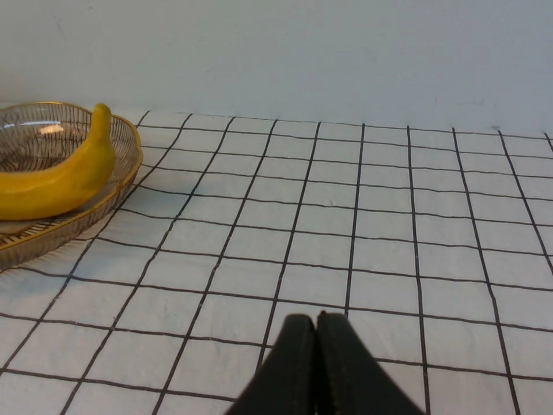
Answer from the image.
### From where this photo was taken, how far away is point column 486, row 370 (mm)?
327

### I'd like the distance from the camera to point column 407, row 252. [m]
0.430

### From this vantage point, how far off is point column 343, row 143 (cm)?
59.5

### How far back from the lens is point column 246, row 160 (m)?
0.562

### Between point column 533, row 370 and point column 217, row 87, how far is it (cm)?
46.4

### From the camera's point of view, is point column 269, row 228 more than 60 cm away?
no

